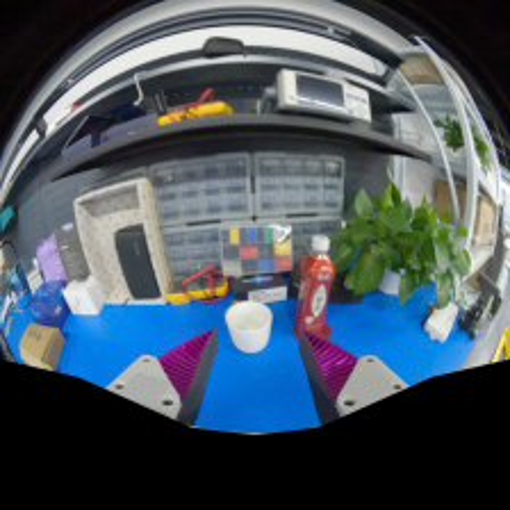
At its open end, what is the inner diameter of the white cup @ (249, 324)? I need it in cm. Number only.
7.9
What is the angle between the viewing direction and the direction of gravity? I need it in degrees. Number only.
65
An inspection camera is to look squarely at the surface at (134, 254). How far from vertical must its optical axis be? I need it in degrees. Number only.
88
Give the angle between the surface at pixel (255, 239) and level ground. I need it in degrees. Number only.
74
